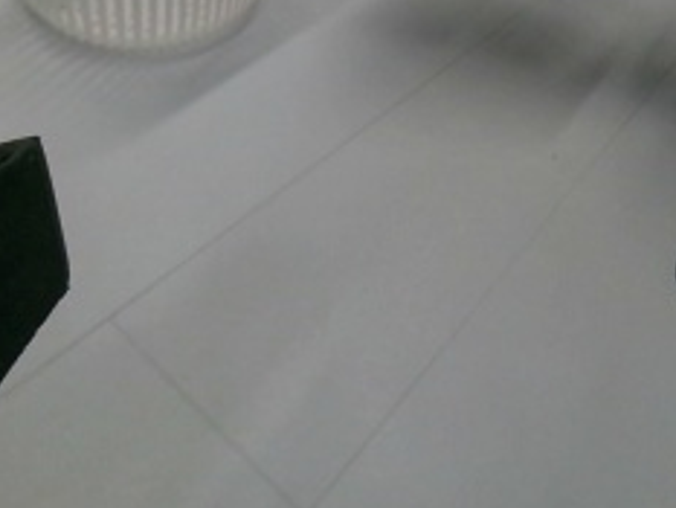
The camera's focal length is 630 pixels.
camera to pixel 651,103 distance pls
36.7 centimetres.

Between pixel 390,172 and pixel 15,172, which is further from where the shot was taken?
Pixel 390,172.

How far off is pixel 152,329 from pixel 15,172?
14.8 centimetres.

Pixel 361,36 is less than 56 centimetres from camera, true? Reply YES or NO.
YES.

